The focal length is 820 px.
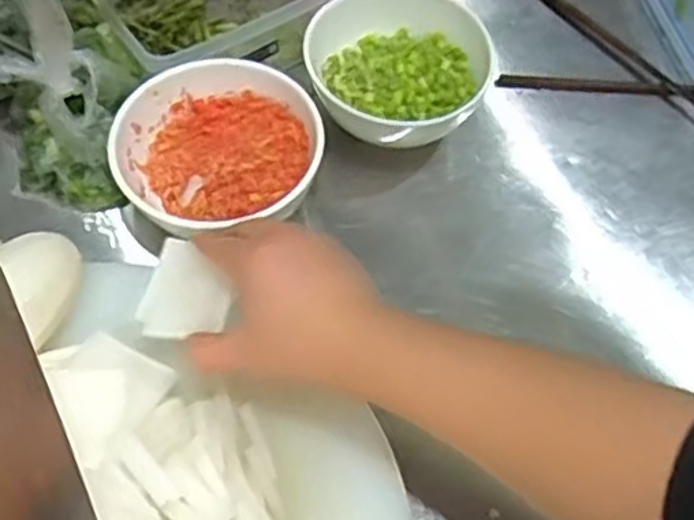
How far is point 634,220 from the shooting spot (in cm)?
60.5

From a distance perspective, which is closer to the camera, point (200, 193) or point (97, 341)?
point (97, 341)

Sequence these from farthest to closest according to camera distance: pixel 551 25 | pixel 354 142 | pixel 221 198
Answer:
pixel 551 25, pixel 354 142, pixel 221 198

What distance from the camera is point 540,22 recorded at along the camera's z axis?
71.5cm

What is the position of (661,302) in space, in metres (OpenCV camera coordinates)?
(0.227, 0.031, 0.585)

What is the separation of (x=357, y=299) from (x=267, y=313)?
0.174 feet

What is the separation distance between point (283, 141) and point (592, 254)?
24.2 centimetres

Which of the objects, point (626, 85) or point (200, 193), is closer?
point (200, 193)

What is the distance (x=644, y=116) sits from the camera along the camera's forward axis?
64.7cm

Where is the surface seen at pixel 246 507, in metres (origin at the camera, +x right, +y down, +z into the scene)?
(-0.053, 0.131, 0.434)

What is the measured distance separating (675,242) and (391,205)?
20.9cm

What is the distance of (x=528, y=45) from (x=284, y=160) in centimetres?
29.2

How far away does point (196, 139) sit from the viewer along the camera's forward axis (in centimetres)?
57.5

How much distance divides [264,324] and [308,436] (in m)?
0.086

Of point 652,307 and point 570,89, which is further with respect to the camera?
point 570,89

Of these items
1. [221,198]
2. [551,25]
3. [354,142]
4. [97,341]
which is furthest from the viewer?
[551,25]

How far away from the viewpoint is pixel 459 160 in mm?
627

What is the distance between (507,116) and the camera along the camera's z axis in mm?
636

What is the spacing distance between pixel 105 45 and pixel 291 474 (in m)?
0.328

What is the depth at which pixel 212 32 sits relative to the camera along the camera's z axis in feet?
2.216

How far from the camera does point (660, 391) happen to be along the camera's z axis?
13.66 inches

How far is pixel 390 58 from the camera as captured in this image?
24.32 inches

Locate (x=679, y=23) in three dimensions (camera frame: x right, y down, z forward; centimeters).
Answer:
(28.5, -20.2, 69.2)
